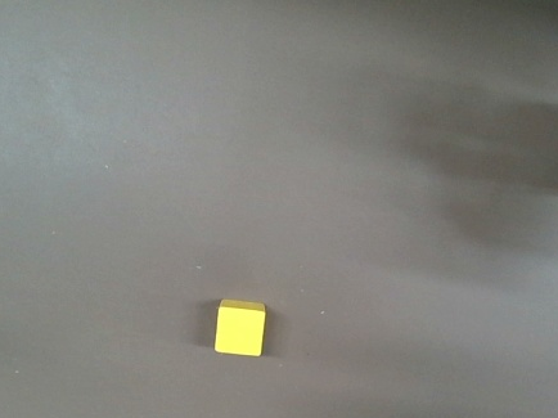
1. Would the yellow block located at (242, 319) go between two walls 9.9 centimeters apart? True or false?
true
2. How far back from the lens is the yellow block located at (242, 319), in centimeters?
52.6 centimeters
